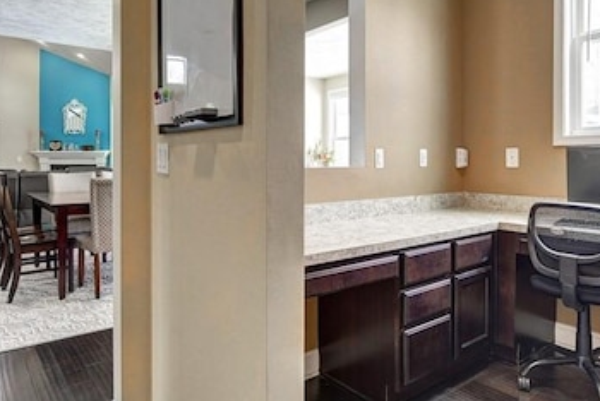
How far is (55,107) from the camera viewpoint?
9460 mm

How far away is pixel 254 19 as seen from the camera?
1187 mm

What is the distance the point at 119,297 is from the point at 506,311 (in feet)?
6.65

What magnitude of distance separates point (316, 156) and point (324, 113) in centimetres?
467

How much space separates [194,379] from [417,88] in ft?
7.29

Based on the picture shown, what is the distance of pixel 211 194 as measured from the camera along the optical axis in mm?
1419

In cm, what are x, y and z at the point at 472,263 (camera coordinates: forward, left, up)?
(240, -89, -32)

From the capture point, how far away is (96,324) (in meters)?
3.17

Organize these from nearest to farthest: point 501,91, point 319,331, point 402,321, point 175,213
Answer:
point 175,213 < point 402,321 < point 319,331 < point 501,91

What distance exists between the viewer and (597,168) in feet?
8.27

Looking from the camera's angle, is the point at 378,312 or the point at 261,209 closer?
the point at 261,209

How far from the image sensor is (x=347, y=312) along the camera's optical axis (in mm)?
2300

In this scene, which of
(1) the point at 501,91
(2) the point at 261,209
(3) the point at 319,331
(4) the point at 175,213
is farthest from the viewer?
(1) the point at 501,91

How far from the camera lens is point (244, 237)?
49.8 inches

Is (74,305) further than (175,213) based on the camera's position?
Yes

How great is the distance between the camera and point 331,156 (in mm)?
3429

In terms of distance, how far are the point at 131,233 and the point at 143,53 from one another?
72cm

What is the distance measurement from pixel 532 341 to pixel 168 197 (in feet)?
7.47

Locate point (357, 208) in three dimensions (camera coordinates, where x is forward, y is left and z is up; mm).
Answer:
(2654, -330, -37)

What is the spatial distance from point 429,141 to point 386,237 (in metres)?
1.26

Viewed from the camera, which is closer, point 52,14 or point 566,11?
point 566,11

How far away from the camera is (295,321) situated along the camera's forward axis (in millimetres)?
1269

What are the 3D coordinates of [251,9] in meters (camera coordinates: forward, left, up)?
(1.20, 0.14, 0.52)
